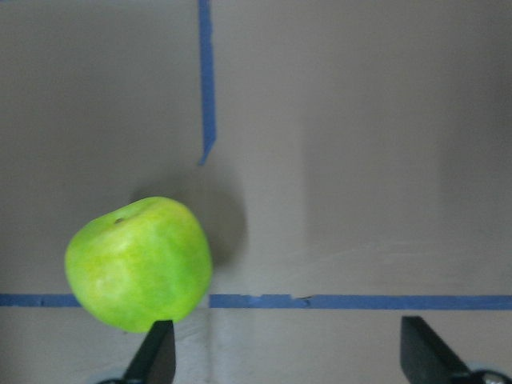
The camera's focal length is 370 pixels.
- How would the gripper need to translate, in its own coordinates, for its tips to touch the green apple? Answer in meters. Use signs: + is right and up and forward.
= [-0.076, +0.016, +0.042]
